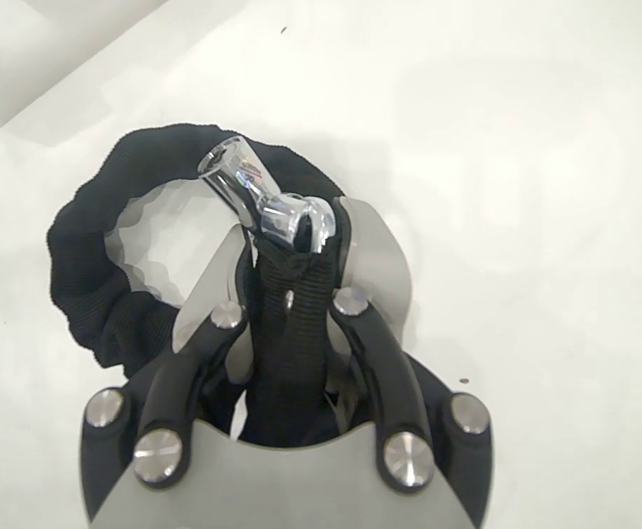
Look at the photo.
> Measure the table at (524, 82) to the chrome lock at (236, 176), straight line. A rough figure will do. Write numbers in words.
Twelve centimetres
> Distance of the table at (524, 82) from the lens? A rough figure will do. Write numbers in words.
Fourteen centimetres
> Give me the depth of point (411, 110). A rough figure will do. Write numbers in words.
Fourteen centimetres
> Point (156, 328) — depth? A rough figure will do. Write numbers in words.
Thirteen centimetres
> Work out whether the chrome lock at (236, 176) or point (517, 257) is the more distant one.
Point (517, 257)
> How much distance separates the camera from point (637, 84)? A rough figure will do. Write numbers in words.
Fourteen centimetres
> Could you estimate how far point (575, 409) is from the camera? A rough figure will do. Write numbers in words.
Fifteen centimetres
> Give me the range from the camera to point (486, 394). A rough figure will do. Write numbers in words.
Fifteen centimetres
